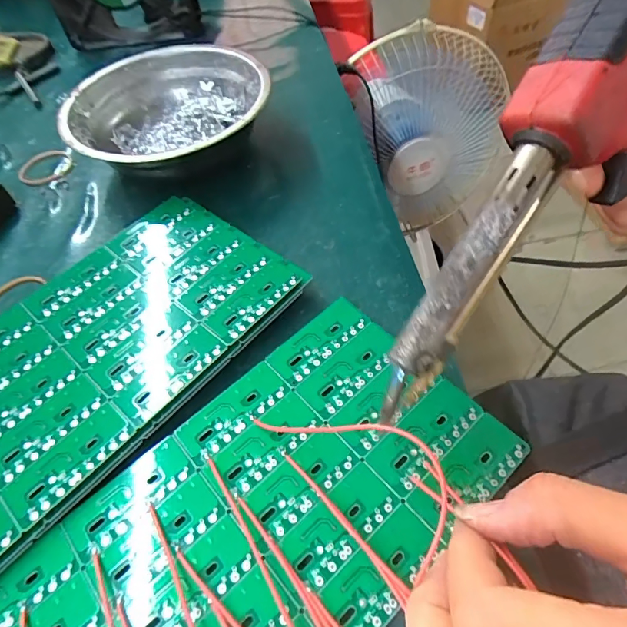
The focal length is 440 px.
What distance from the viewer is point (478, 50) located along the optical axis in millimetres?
606

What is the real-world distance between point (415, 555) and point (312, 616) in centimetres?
3.8

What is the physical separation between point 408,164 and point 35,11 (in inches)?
20.67

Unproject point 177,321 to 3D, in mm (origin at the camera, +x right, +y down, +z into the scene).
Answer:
(-62, 4, 199)

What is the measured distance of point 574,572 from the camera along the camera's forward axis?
253 millimetres

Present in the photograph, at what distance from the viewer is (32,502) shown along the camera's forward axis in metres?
0.157

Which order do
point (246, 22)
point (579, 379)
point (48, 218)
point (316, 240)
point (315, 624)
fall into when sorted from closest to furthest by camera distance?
point (315, 624) → point (316, 240) → point (48, 218) → point (579, 379) → point (246, 22)

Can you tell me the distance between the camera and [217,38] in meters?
0.427

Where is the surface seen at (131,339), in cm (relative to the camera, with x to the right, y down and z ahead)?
(-8.2, 1.2, 19.6)

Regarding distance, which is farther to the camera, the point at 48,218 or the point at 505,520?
the point at 48,218

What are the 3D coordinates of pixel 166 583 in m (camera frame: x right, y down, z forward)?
(-0.049, 0.090, 0.146)

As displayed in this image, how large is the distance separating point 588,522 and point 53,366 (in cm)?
20.4

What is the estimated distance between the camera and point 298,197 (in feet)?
0.874

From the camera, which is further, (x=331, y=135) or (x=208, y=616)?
(x=331, y=135)

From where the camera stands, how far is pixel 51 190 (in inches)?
11.45

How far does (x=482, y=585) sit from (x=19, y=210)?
320 mm

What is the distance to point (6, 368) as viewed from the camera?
193 mm

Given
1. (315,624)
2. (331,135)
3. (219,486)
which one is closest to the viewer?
(315,624)

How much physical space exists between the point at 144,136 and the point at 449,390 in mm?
265

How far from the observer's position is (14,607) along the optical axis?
14.7 cm

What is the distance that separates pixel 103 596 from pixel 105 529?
2.1 centimetres

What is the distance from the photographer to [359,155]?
0.286 meters
